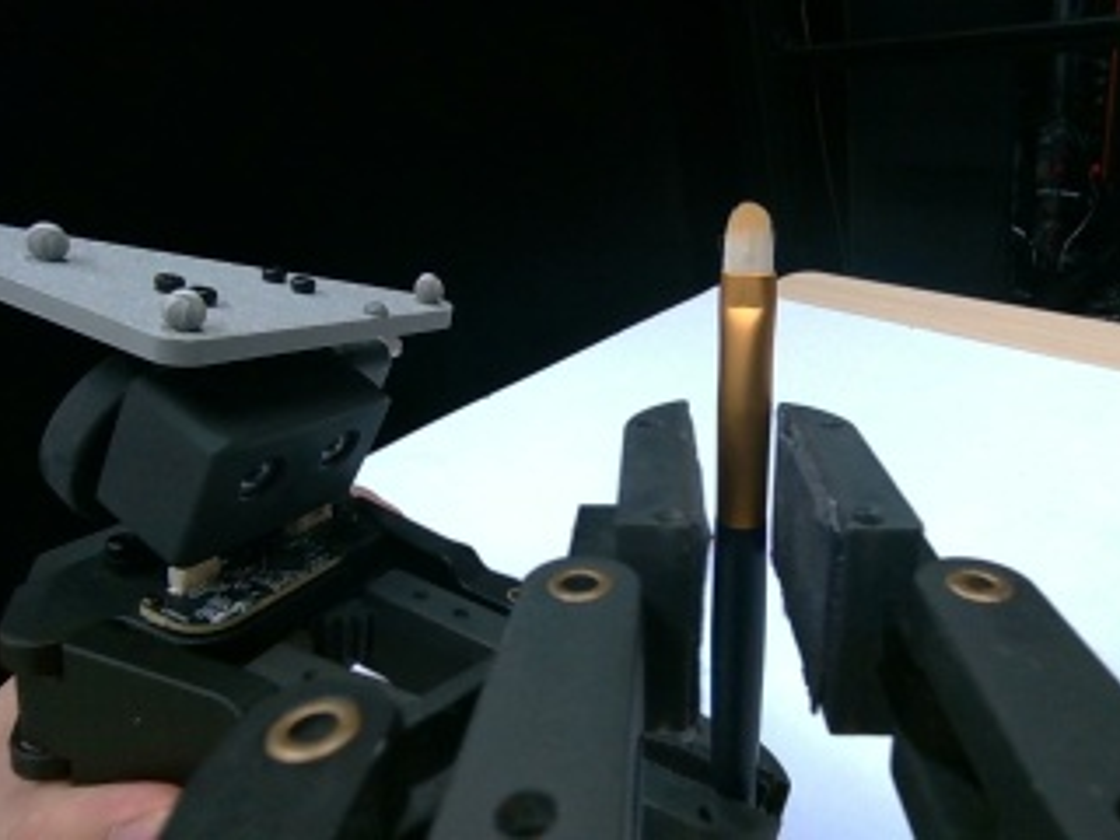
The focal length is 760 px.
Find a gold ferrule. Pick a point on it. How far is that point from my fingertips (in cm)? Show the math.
Where the fingertips would meet: pixel (727, 463), depth ≈ 11.2 cm
Gold ferrule: pixel (747, 292), depth ≈ 8.4 cm
Ahead = object depth − fingertip depth = 8.4 − 11.2 = -2.8 cm
Right of the fingertips ≈ 0.0 cm
Down from the fingertips ≈ -2.1 cm
Distance = √(ahead² + right² + down²) = √((-2.8)² + 0.0² + (-2.1)²) = 3.5 cm
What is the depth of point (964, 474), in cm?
38.7
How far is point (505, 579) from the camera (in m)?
0.17
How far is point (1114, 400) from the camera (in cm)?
41.7
